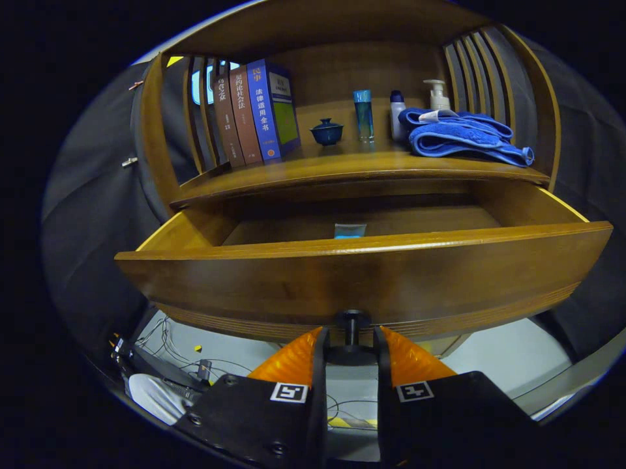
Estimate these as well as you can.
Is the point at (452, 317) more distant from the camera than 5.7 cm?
yes
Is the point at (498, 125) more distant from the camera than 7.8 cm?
yes
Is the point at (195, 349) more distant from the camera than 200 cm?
no
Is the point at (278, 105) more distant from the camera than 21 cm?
yes
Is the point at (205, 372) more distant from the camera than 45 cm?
yes
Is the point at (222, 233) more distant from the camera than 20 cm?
yes
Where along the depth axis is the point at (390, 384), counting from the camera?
I'd say 5.9 cm.
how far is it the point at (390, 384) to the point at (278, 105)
That's roughly 48.2 cm.
